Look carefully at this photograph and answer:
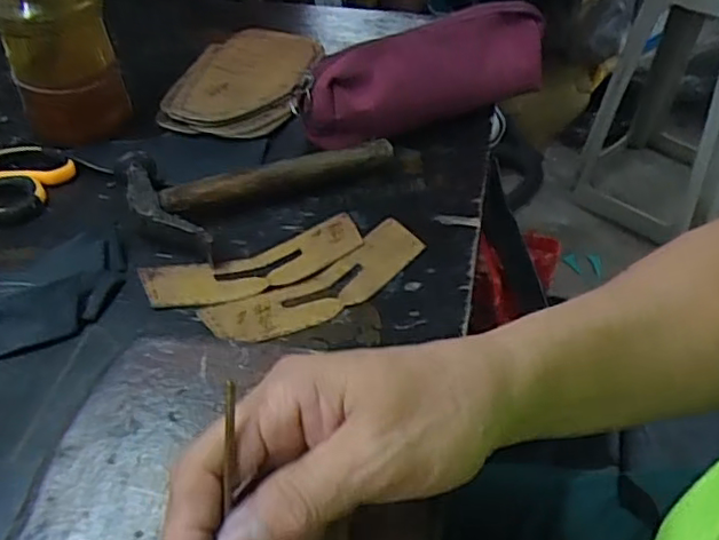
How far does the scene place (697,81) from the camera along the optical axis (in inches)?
68.04

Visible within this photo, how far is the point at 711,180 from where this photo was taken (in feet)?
4.717

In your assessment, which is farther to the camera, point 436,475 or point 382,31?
point 382,31

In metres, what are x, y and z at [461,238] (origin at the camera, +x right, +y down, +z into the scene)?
(0.067, -0.021, 0.444)

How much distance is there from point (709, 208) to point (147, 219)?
1379mm

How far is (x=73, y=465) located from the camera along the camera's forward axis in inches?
12.15

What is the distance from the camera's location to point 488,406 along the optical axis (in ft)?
0.760

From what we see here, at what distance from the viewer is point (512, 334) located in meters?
0.267

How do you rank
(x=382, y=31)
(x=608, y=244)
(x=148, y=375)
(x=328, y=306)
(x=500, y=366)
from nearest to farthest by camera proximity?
(x=500, y=366) → (x=148, y=375) → (x=328, y=306) → (x=382, y=31) → (x=608, y=244)

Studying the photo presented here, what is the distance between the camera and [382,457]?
217mm

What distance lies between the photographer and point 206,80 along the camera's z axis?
59.5 cm

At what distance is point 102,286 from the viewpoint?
1.341ft

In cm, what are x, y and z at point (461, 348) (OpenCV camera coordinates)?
(3.7, 2.9, 24.8)

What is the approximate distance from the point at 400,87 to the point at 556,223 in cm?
115.1

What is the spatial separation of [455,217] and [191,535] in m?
0.299

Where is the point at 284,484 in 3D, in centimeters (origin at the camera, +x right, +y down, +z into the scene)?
(-2.4, 7.0, 22.1)

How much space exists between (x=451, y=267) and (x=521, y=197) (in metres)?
1.259

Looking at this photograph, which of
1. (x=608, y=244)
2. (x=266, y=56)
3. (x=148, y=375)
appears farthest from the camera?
(x=608, y=244)

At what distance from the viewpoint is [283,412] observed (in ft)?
0.743

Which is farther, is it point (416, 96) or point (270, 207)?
point (416, 96)

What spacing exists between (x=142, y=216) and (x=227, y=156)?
0.109 m

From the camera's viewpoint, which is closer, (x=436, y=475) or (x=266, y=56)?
(x=436, y=475)

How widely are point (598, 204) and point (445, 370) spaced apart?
1499mm
